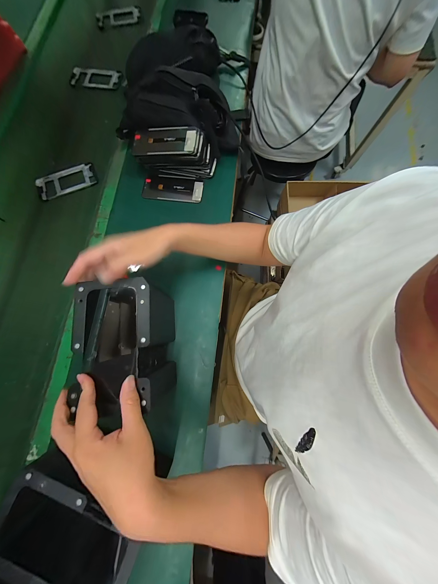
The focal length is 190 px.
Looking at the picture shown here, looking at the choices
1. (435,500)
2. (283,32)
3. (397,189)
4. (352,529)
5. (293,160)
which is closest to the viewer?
(435,500)

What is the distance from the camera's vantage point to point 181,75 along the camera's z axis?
0.421m

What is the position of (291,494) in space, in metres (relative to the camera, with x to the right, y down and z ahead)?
(0.093, 0.262, 0.244)

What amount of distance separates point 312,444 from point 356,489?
4.2 centimetres

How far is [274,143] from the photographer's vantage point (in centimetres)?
77.7

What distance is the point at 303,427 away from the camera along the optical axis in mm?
203

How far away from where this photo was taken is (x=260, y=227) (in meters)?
0.401

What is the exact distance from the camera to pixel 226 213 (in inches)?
24.46

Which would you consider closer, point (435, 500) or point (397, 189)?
point (435, 500)

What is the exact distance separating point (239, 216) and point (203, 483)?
1.247 m

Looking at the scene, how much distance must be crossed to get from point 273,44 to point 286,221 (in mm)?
603

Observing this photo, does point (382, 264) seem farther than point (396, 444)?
Yes

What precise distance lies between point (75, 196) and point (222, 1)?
2.701 ft

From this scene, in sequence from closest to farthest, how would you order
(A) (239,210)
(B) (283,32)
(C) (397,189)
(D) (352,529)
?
(D) (352,529), (C) (397,189), (B) (283,32), (A) (239,210)

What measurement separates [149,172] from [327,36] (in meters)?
0.626

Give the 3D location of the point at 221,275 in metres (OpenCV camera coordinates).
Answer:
(0.005, -0.040, 0.453)

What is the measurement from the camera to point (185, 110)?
441mm

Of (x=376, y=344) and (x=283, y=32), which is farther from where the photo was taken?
(x=283, y=32)

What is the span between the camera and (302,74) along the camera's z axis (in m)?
0.590

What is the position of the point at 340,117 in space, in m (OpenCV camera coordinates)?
(0.443, -0.639, 0.689)

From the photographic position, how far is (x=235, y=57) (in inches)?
22.39

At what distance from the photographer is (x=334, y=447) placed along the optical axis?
0.568 feet

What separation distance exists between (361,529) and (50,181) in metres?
0.849
